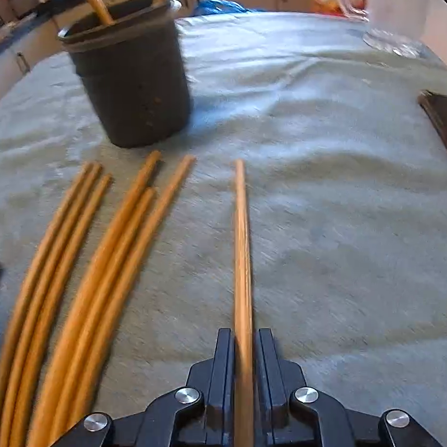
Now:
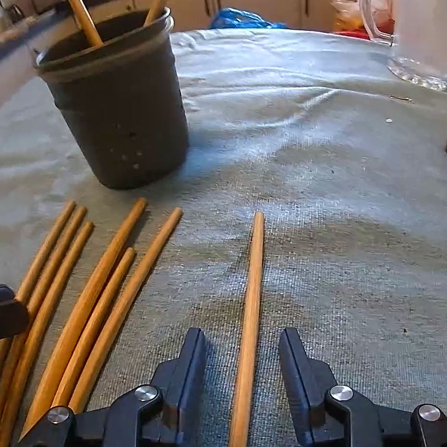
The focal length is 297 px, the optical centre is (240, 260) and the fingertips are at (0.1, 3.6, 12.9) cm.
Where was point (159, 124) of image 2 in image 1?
[169, 87]
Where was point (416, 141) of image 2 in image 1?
[392, 96]
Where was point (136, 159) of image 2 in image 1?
[149, 117]
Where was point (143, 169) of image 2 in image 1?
[155, 127]
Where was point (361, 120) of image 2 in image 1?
[342, 81]
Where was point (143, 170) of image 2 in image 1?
[155, 128]
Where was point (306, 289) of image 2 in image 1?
[310, 207]
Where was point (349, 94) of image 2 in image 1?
[329, 62]
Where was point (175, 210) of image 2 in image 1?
[188, 157]
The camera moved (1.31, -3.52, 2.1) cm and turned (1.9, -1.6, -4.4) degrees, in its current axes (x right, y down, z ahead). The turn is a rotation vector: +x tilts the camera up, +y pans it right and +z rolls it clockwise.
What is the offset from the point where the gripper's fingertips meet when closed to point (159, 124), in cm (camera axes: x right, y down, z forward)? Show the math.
In image 1: (169, 87)
Lens distortion: large, but it mostly cancels out here
Without the rotation = (169, 87) rotated by (-1.9, 1.6, 4.4) degrees = (192, 96)
Disparity in x = 192 - 159 = 33 px
Pixels from centre = 192 - 240 = -48 px
Depth = (focal length × move right - pixels from centre × move ahead) / disparity = (297 × 1.31 - (-48) × 2.1) / 33 = (389.07 - (-100.8)) / 33 = 489.87 / 33 = 14.8 cm
Right of the camera ≈ -4.5 cm
Down from the camera ≈ -7.6 cm
From the fingertips = (right, down, depth) - fingertips = (-4.5, -7.6, 14.8) - (0.1, 3.6, 12.9) = (-4.6, -11.2, 1.9) cm
Is that point where the fingertips would close? no
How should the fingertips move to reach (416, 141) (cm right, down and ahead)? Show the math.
In image 1: (392, 96)
Lens distortion: too large to triangulate
Depth ≈ 19.2 cm
Right of the camera ≈ 14.0 cm
Down from the camera ≈ -9.5 cm
From the fingertips = (right, down, depth) - fingertips = (14.0, -9.5, 19.2) - (0.1, 3.6, 12.9) = (13.9, -13.1, 6.3) cm
Is that point where the fingertips would close? no
